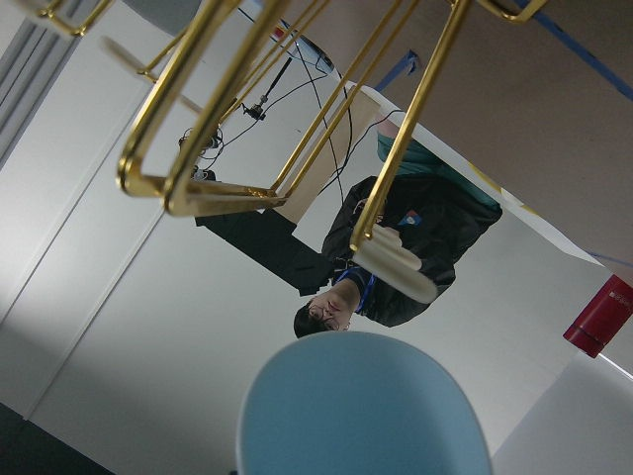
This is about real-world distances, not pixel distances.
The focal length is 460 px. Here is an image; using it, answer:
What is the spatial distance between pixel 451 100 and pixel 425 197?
3.657 ft

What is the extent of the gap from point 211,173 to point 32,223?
1.79m

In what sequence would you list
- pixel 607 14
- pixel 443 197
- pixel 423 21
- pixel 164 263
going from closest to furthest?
pixel 607 14 < pixel 423 21 < pixel 443 197 < pixel 164 263

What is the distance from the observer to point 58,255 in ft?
8.43

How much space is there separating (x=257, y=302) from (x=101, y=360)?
97.7 cm

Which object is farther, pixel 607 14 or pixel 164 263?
pixel 164 263

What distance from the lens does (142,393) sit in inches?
106.65

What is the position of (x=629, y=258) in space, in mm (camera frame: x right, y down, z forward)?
(398, 25, 581)

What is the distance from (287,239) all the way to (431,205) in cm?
56.6

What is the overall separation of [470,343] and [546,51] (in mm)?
2593

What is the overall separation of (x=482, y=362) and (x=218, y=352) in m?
1.54

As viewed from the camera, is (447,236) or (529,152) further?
(447,236)

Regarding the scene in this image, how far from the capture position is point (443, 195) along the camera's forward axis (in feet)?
5.09

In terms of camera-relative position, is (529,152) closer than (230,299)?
Yes

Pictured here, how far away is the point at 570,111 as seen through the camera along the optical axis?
0.33 meters

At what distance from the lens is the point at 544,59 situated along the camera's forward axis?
29.6cm

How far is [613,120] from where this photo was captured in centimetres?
30.7

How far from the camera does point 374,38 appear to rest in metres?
0.29

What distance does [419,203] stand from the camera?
1.58 metres

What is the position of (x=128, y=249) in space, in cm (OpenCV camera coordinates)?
(-105.8, 5.9, 257.9)

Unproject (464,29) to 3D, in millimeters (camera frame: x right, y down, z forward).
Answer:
(106, -150, 328)

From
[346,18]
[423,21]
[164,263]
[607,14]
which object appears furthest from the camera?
[164,263]

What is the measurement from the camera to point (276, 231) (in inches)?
50.37
